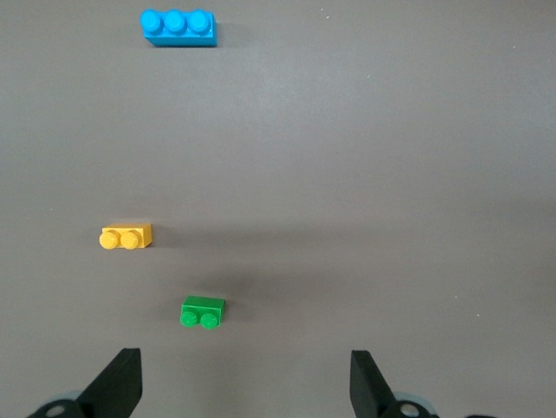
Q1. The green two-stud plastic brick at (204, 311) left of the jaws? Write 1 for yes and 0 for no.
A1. 1

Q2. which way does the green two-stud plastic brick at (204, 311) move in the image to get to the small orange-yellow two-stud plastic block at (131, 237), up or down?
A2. up

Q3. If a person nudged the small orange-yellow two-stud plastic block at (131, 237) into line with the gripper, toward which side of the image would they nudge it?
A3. right

